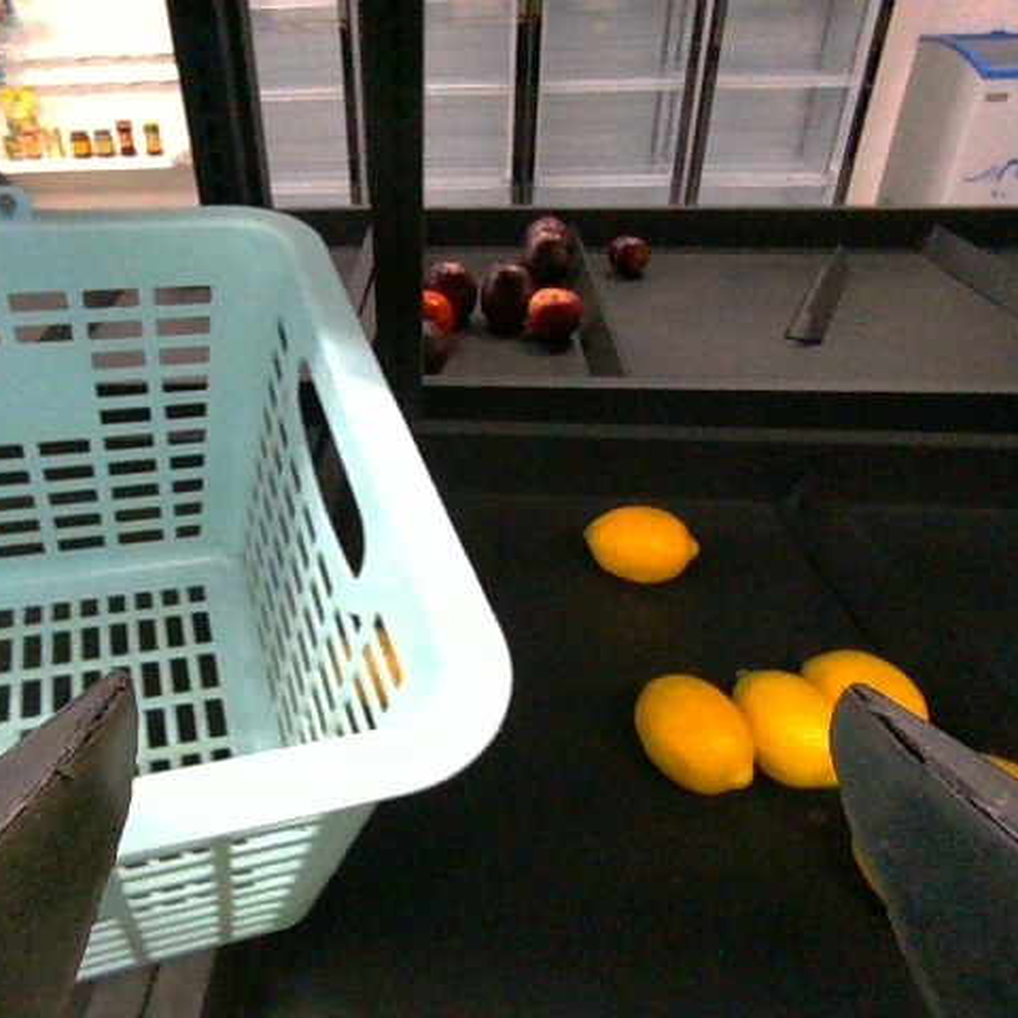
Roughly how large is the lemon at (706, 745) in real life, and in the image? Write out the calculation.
True size ≈ 8.1 cm
Edges: (646, 685), (745, 784)
Size in the image = √((745 − 646)² + (784 − 685)²) = 140 px
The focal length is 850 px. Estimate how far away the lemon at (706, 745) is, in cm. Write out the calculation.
Depth = focal length × true size ÷ size in the image = 850 × 8.1 ÷ 140 = 49.2 cm
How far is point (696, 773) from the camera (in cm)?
50.4
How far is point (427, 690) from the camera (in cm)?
20.0
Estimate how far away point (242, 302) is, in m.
0.375
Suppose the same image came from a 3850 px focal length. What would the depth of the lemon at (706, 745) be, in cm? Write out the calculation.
Depth = focal length × true size ÷ size in the image = 3850 × 8.1 ÷ 140 = 222.8 cm
